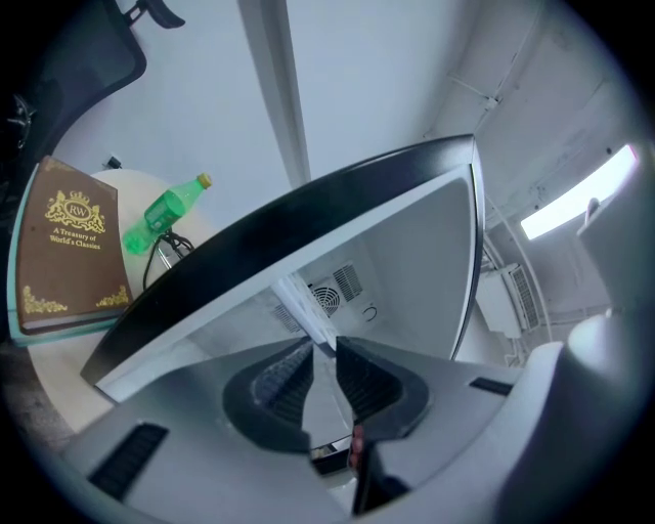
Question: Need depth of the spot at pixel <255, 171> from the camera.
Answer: 106 cm

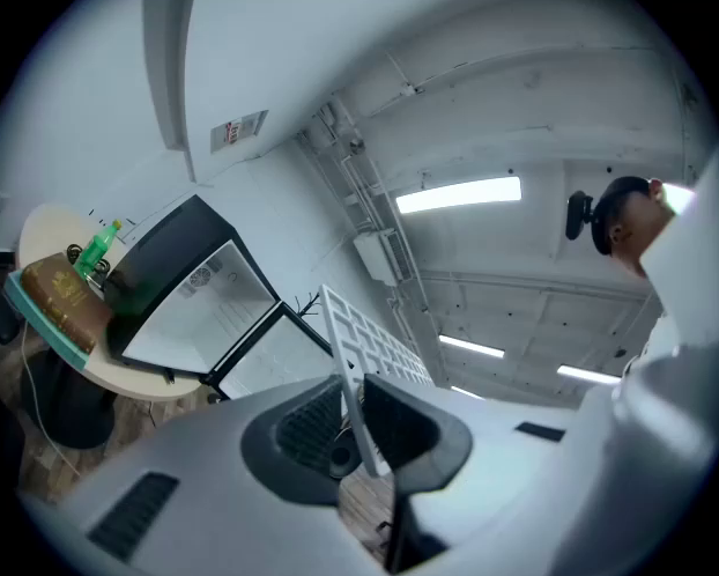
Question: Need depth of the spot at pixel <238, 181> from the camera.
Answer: 170 cm

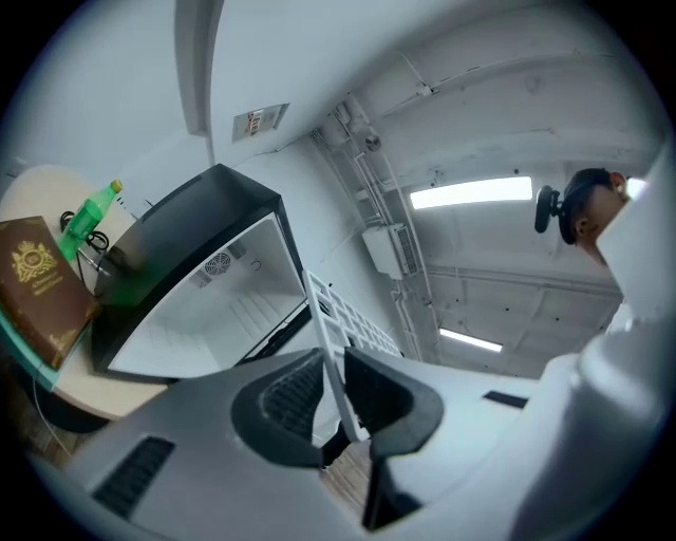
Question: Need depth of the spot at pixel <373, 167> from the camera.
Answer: 198 cm

